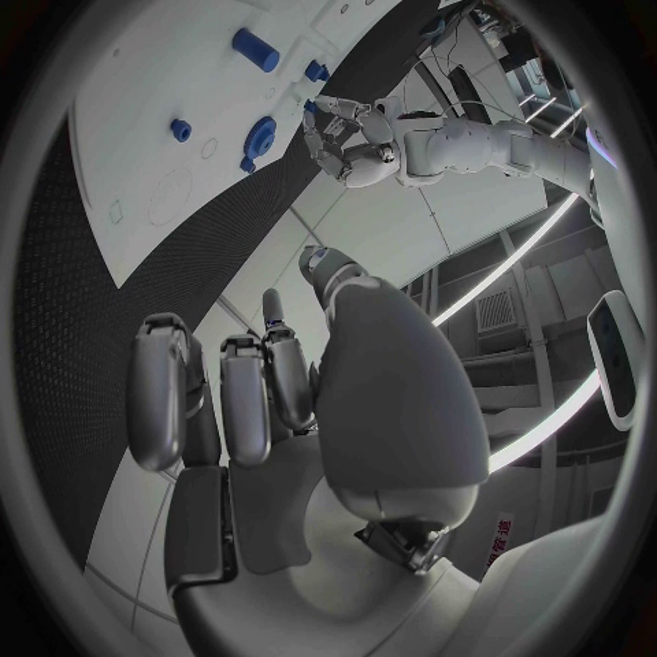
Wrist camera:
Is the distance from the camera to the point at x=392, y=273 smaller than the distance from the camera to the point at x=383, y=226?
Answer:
no
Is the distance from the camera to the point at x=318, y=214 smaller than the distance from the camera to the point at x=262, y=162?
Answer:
no
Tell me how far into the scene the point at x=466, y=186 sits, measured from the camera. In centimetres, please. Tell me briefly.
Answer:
Somewhere near 92.3 cm.
